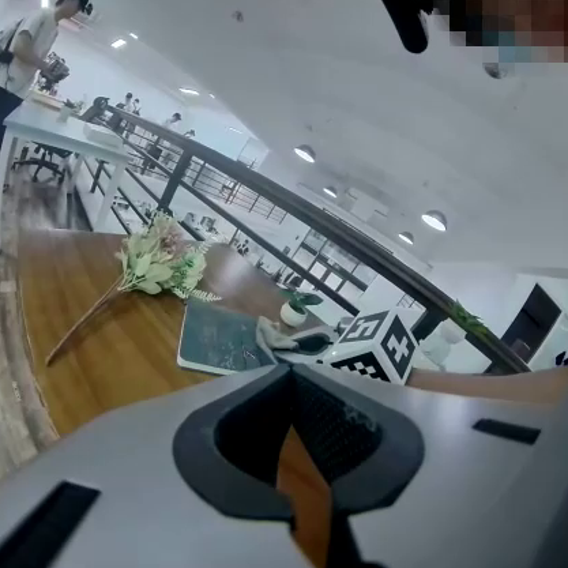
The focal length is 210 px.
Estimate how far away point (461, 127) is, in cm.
204.4
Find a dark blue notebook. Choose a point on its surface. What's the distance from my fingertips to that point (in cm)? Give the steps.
Where the fingertips would meet: pixel (302, 361), depth ~ 11.0 cm
Dark blue notebook: pixel (219, 338), depth ~ 29.5 cm
Forward = object depth - fingertip depth = 29.5 - 11.0 = 18.5 cm
Right of the fingertips ~ -11.2 cm
Down from the fingertips ~ 5.5 cm
Total distance = sqrt(forward**2 + right**2 + down**2) = sqrt(18.5**2 + (-11.2)**2 + 5.5**2) = 22.3 cm
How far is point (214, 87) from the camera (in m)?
2.859
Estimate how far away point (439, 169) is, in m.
3.002
